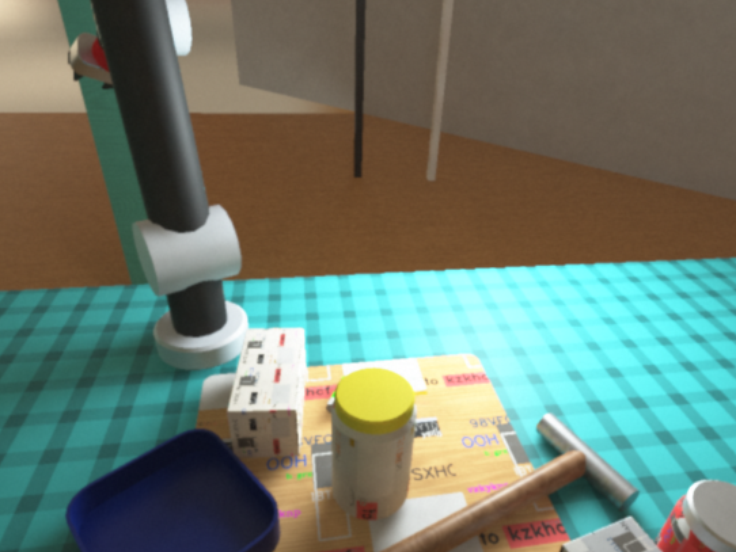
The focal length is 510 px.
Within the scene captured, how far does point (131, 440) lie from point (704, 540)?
0.516 m

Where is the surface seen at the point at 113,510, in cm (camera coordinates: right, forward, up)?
(-23.0, 46.1, -21.3)

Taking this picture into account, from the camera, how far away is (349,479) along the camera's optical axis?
43.4 cm

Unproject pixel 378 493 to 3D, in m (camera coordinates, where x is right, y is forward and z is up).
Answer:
(0.009, 0.435, -0.188)

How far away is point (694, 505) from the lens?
348 millimetres

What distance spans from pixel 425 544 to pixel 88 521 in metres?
0.297

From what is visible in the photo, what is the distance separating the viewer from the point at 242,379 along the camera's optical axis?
52.1 cm

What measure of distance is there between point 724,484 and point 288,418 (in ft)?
1.186

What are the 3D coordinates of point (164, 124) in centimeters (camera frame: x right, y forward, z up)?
(-20.4, 52.3, 15.2)

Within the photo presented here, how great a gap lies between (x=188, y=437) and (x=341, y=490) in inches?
6.62

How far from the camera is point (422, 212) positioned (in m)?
2.807

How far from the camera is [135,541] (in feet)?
1.432

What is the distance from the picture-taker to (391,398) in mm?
418

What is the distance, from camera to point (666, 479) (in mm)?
506

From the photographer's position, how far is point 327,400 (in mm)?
590

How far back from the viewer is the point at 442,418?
0.570m
